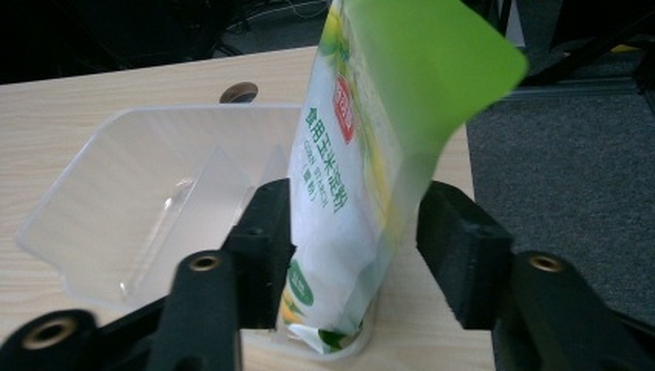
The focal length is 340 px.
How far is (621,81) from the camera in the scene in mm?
1021

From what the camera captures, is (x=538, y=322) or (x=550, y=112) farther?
(x=550, y=112)

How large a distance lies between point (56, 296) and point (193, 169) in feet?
0.531

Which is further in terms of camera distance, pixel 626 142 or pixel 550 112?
pixel 550 112

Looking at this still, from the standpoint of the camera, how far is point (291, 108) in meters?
0.228

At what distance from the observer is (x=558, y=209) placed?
86.6 cm

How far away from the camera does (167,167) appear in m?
0.314

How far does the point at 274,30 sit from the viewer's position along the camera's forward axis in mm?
1767

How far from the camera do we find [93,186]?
0.259 m

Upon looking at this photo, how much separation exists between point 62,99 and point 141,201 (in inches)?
13.26

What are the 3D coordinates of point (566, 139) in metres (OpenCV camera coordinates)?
(0.699, -0.132, 0.973)

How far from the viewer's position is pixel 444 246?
0.084 metres

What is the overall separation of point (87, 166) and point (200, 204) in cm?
9.4

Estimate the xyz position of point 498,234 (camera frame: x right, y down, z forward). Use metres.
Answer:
(0.036, 0.010, 0.071)

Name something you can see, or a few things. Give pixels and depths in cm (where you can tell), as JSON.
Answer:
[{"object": "bin", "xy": [116, 201], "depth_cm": 27.8}, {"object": "pouch", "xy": [348, 178]}]

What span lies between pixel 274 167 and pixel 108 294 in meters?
0.172

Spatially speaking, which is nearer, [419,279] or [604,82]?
[419,279]

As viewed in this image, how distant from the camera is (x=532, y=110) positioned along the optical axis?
105.9 centimetres
